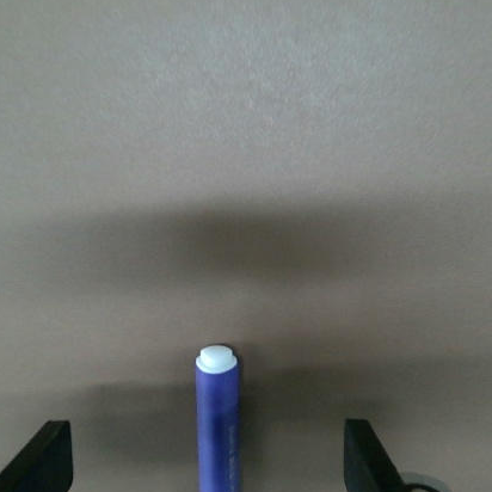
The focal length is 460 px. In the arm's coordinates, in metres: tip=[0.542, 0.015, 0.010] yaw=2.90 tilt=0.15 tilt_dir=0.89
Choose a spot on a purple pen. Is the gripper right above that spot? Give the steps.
Purple pen: pixel (216, 369)
Going straight down, the gripper lands at: (210, 424)
Gap right in the picture: about 0.003 m
Gap up in the picture: about 0.021 m
Picture right, in the arm's axes = (cos(yaw), sin(yaw)) = (cos(2.90), sin(2.90)) = (-0.971, 0.239)
Picture up, in the arm's axes = (-sin(yaw), cos(yaw)) = (-0.239, -0.971)
Move = gap right * picture right + gap up * picture up = 0.003 * (-0.971, 0.239) + 0.021 * (-0.239, -0.971) = (-0.008, -0.020) m
New position = tip + move = (0.542, 0.015) + (-0.008, -0.020) = (0.534, -0.005) m
Length of the move = sqrt((-0.008)^2 + (-0.020)^2) = 0.022 m
Lined up (within 0.02 m)? 0.022 >= 0.02, so no
